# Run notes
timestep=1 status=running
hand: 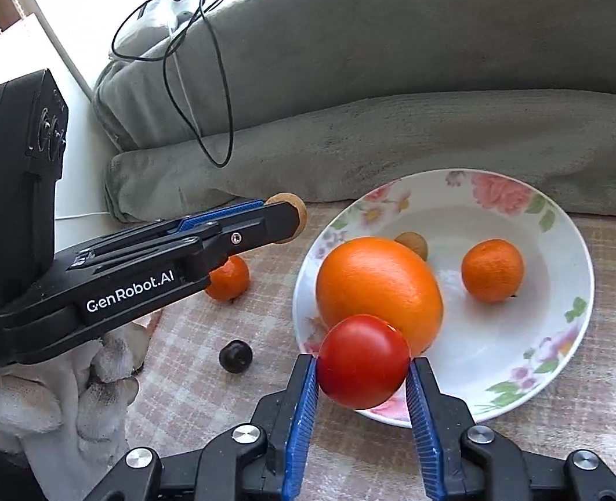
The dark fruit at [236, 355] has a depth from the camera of 9.3 in.
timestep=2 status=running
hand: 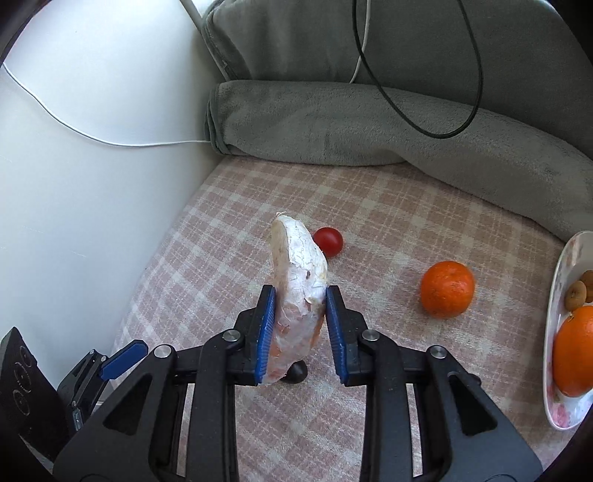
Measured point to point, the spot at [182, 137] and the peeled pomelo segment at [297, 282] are 10.7 in apart.
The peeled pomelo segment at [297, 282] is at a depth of 4.4 in.
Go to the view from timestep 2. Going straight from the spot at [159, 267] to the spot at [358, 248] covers 9.5 in.
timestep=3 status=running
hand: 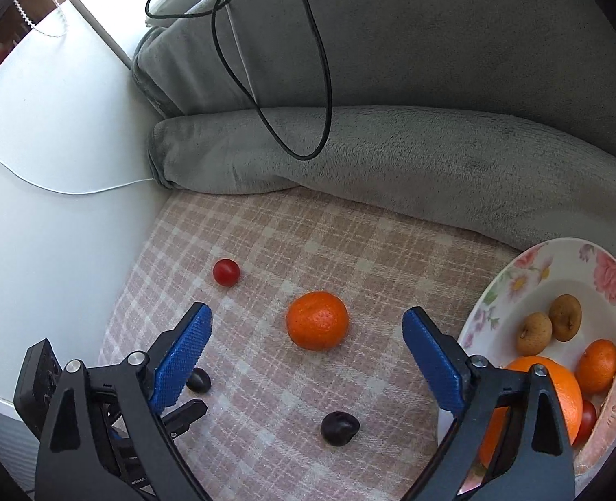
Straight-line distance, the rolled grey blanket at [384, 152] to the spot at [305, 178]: 3.0 in.
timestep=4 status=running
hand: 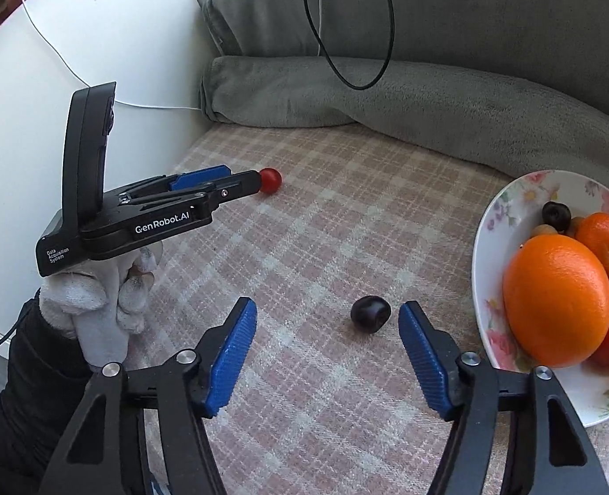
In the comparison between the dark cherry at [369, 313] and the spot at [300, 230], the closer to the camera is the dark cherry at [369, 313].
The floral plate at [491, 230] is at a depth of 5.5 in.
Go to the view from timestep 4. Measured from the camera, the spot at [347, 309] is 7.1 in away.
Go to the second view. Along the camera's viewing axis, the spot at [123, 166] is 8.4 in out.
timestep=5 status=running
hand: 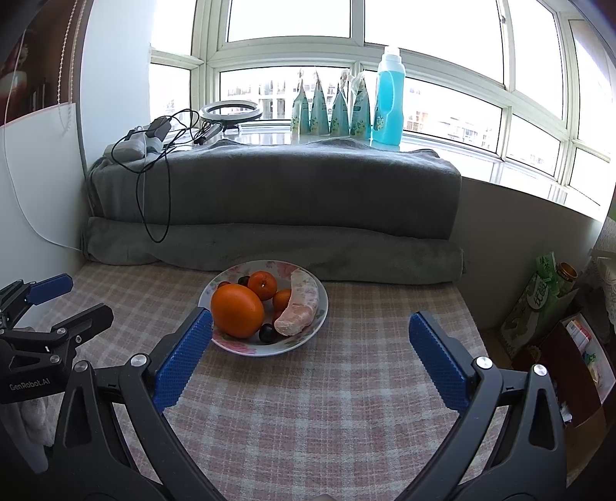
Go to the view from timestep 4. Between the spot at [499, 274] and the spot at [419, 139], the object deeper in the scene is the spot at [419, 139].
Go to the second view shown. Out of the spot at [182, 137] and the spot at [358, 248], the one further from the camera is the spot at [182, 137].
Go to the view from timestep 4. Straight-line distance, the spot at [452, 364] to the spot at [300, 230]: 6.8 in.
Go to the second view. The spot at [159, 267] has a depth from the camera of 10.0 in.
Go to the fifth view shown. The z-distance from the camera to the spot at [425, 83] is 34.4 in.
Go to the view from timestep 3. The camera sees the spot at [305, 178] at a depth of 8.0 in.
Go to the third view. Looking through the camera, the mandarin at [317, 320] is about 5.9 in away.
